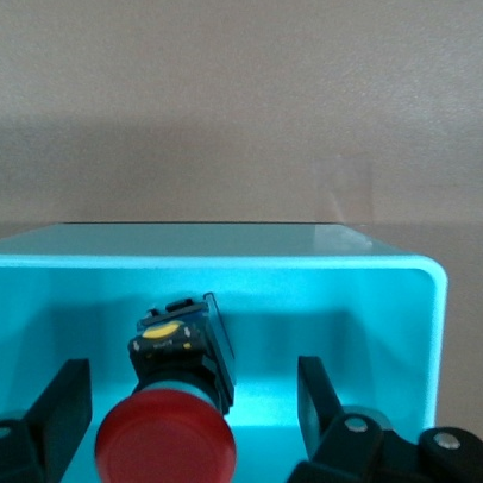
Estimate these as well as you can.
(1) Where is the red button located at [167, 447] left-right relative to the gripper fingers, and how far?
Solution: 0.2 in to the left.
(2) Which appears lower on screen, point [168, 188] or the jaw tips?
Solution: The jaw tips.
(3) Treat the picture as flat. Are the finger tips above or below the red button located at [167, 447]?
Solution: Above.
